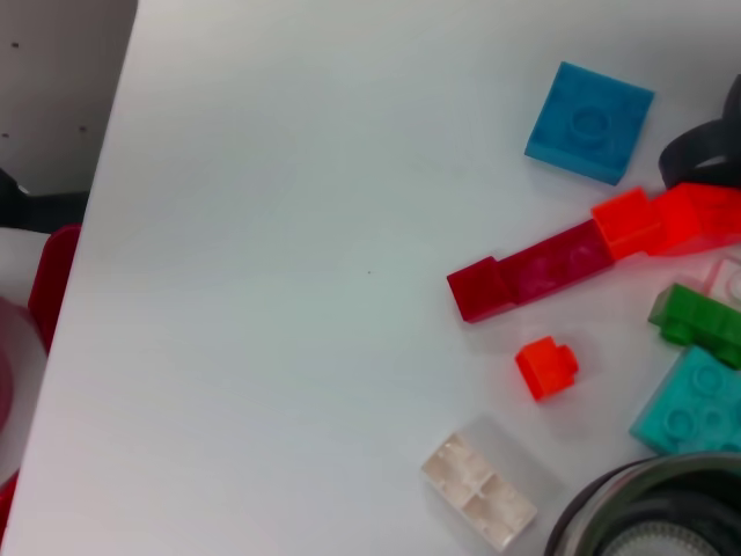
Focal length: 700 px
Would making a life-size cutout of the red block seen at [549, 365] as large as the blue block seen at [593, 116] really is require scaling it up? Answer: Yes
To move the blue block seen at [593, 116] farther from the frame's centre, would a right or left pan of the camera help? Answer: Left
